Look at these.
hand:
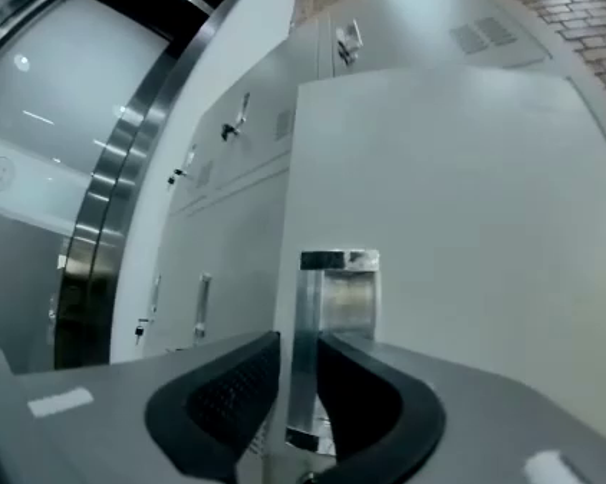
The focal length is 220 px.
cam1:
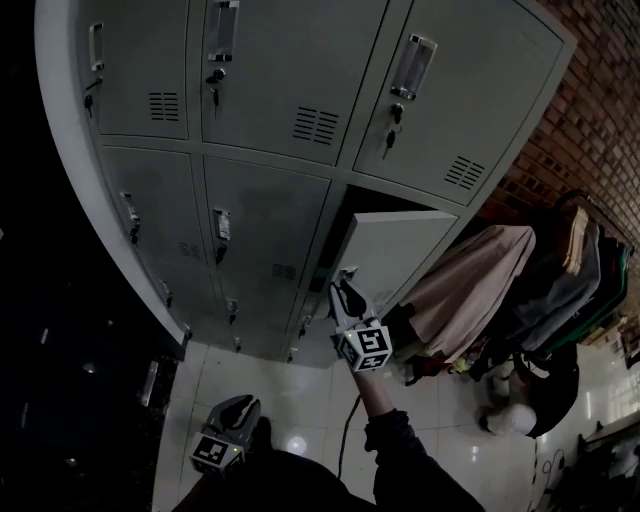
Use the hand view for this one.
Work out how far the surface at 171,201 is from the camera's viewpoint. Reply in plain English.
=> 0.594 metres, roughly.
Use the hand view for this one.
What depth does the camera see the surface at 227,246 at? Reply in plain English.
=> That's 0.336 metres.
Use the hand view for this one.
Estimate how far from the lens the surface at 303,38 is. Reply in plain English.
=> 0.357 metres.
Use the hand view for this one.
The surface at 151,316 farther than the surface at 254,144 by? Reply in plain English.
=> Approximately 0.156 metres.
